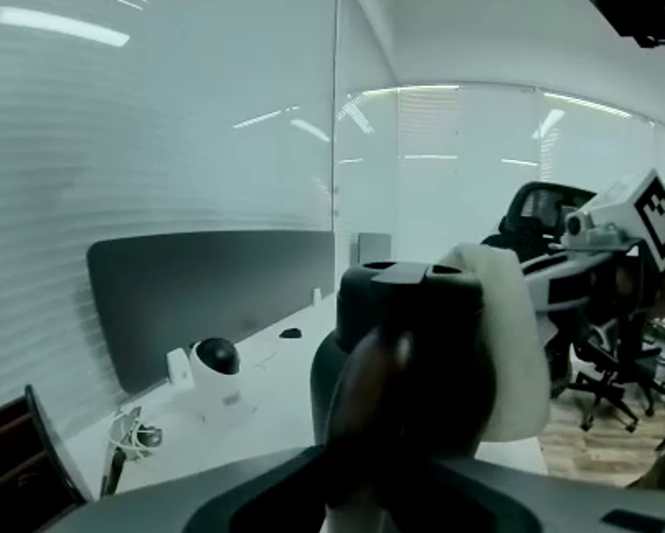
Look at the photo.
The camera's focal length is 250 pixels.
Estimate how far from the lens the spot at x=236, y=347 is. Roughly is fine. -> 53 cm
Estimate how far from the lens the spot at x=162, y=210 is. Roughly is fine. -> 41 cm
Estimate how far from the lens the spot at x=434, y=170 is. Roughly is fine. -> 198 cm
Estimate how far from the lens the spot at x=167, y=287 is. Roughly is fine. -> 39 cm
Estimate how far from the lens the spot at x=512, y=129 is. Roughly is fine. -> 171 cm
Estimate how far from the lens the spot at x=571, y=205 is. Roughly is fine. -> 61 cm
